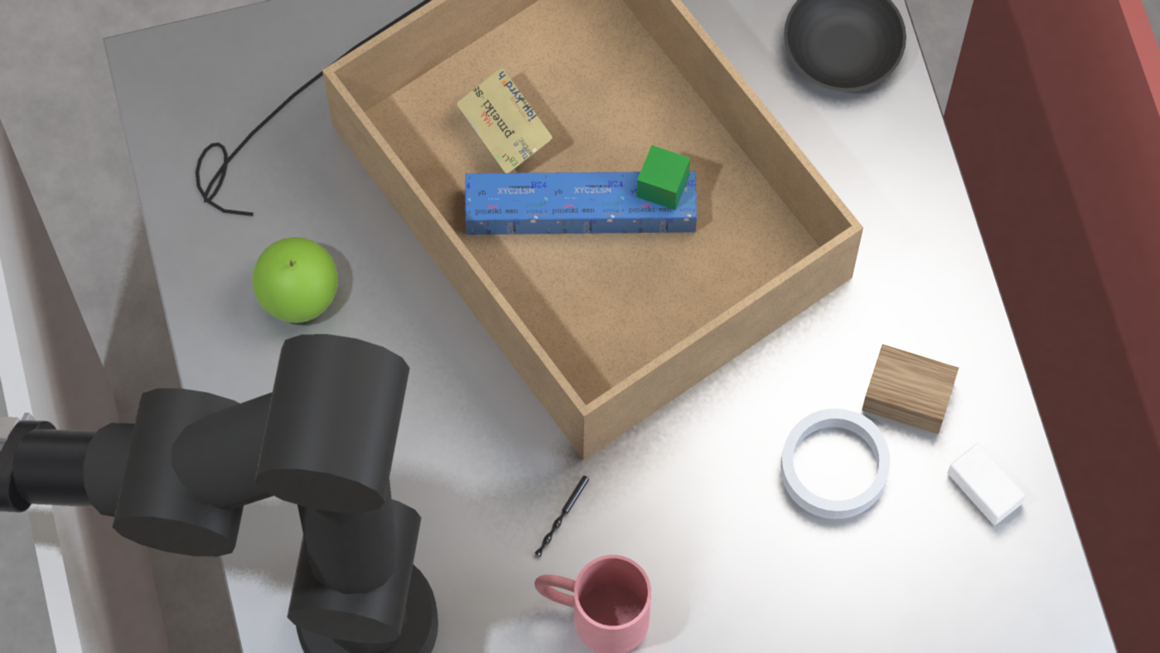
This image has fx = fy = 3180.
The spot at 534,69 — depth in metres? About 2.95 m
The cube at 663,177 — depth in metres? About 2.84 m
The mug at 605,602 — depth in metres? About 2.77 m
The box at 571,205 — depth in metres? About 2.87 m
The spot at 891,340 — depth in metres? About 2.86 m
The spot at 535,221 — depth in metres? About 2.87 m
